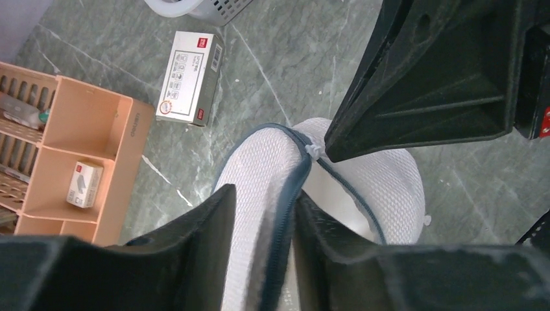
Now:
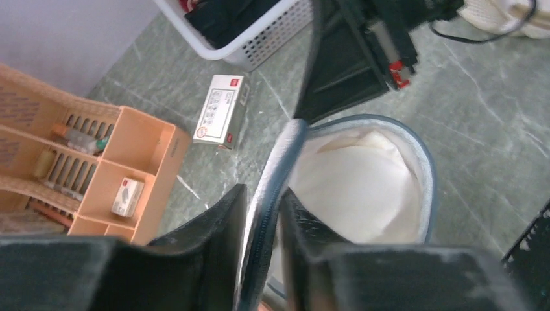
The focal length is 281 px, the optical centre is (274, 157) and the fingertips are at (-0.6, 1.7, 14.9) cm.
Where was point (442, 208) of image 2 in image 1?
[443, 202]
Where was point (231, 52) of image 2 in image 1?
[197, 5]
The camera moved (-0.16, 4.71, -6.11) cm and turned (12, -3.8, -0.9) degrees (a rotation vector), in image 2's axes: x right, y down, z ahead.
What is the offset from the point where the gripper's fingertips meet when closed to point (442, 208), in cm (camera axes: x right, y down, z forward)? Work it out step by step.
In image 1: (443, 202)
Lens distortion: small
Without the rotation = (443, 202) rotated by (-12, 3.8, 0.9) degrees = (480, 272)
Disparity in y = 272 − 208 = 64 px
Pixels from centre = 272 − 157 = 115 px
Depth = (focal length × move down − pixels from centre × move ahead) ÷ disparity = (281 × 4.71 − 115 × (-6.11)) ÷ 64 = (1323.51 − (-702.65)) ÷ 64 = 2026.16 ÷ 64 = 31.7 cm
Right of the camera ≈ 19.2 cm
Down from the camera ≈ 5.9 cm
From the fingertips = (right, down, depth) − fingertips = (19.2, 5.9, 31.7) − (-0.6, 1.7, 14.9) = (19.8, 4.2, 16.8) cm
Between the fingers? no
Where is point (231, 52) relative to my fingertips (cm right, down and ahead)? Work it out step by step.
In image 1: (197, 5)
Lens distortion: small
Without the rotation = (197, 5) rotated by (-12, 3.8, 0.9) degrees = (224, 75)
Disparity in y = 75 − 52 = 23 px
Pixels from centre = 75 − 157 = -82 px
Depth = (focal length × move down − pixels from centre × move ahead) ÷ disparity = (281 × 4.71 − (-82) × (-6.11)) ÷ 23 = (1323.51 − 501.02) ÷ 23 = 822.49 ÷ 23 = 35.8 cm
Right of the camera = (x − centre x) × depth ÷ focal length = (231 − 274) × 35.8 ÷ 281 = -5.5 cm
Down from the camera = (y − centre y) × depth ÷ focal length = (52 − 157) × 35.8 ÷ 281 = -13.4 cm
From the fingertips = (right, down, depth) − fingertips = (-5.5, -13.4, 35.8) − (-0.6, 1.7, 14.9) = (-4.9, -15.1, 20.9) cm
Between the fingers? no
